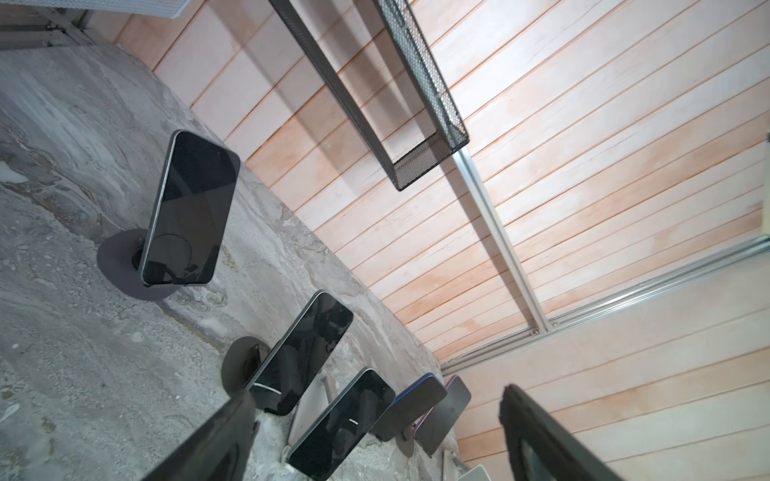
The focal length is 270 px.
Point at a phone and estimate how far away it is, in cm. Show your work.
Position in the image: (191, 209)
Endpoints: (171, 284), (209, 141)
Apparent size = √((209 - 171)² + (284 - 141)²) = 148 px
True size ≈ 14.4 cm
Distance = focal length · true size / apparent size = 270 · 14.4 / 148 = 26.3 cm
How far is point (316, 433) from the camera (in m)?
0.342
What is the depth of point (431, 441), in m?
0.549
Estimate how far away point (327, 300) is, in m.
0.335
